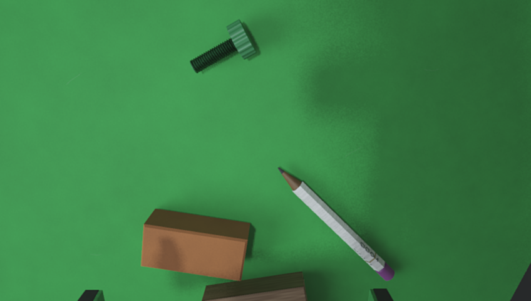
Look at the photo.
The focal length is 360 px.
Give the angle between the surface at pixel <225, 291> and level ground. 90°
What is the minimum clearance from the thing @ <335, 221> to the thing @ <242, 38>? 6.5 centimetres
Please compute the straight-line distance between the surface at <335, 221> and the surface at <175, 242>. 9.6 centimetres
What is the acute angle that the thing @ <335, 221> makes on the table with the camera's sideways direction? 45°
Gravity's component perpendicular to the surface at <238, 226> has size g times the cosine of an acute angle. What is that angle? 90°
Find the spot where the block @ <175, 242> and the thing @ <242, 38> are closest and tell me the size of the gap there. 8.9 centimetres
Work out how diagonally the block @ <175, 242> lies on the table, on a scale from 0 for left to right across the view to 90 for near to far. 9°
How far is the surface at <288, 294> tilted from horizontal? 0°
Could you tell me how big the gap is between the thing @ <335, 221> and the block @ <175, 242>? 3.5 centimetres
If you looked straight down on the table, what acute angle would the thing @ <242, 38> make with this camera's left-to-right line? 28°
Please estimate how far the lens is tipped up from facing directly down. 16°
